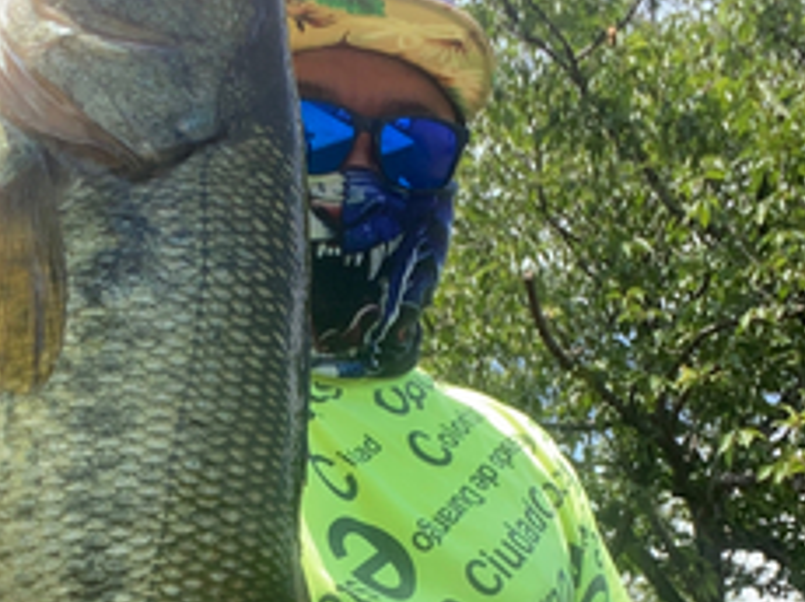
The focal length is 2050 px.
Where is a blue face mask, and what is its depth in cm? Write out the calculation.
Position in the image: (372, 271)
Endpoints: (358, 376), (383, 180)
Apparent span = sqrt((383 - 358)^2 + (376 - 180)^2) = 198 px
Real span ≈ 17.1 cm
Depth = focal length * real span / apparent span = 2050 * 17.1 / 198 = 177.0 cm
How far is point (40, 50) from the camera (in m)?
1.417
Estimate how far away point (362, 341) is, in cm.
173.9
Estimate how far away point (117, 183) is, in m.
1.384
